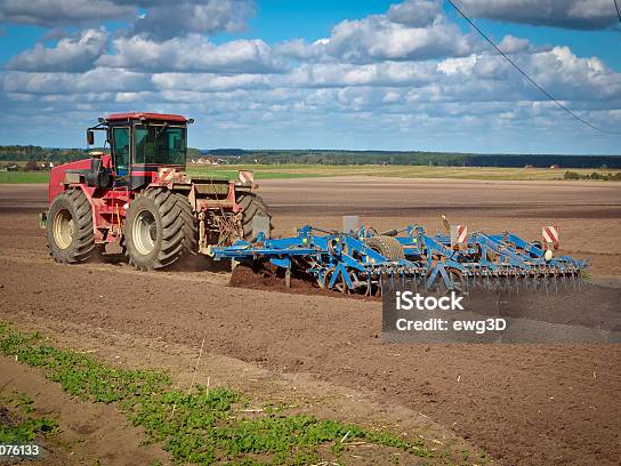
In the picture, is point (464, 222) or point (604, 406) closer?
point (604, 406)

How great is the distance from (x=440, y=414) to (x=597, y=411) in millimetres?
1314

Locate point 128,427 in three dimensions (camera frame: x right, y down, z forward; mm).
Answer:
(-1477, 1579, 7230)

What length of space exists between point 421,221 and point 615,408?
79.5 feet

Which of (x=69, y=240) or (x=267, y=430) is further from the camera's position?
(x=69, y=240)

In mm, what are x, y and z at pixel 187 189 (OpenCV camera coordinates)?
(-2222, -796, 16133)

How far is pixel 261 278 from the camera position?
47.4ft

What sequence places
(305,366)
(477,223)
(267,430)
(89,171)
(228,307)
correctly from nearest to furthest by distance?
(267,430) → (305,366) → (228,307) → (89,171) → (477,223)

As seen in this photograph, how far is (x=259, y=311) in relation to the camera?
38.7 feet

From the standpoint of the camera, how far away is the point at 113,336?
34.5 ft

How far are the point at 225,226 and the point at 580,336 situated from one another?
7.51 metres

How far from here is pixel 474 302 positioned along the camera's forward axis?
12337mm

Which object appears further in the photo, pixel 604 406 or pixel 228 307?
pixel 228 307

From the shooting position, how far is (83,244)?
1769 centimetres

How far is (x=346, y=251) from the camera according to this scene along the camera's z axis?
519 inches

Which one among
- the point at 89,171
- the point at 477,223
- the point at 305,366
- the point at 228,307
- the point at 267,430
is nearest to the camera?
the point at 267,430

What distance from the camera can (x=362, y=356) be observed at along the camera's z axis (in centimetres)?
929

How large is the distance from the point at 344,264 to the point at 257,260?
2095 mm

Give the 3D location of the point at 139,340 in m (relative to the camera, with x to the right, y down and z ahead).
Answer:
(-1.96, 1.24, 10.22)

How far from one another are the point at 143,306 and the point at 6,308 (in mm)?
1930

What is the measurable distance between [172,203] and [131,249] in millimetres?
1649

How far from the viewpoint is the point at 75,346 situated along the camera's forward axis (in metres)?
9.95

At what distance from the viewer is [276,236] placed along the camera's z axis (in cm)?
2312
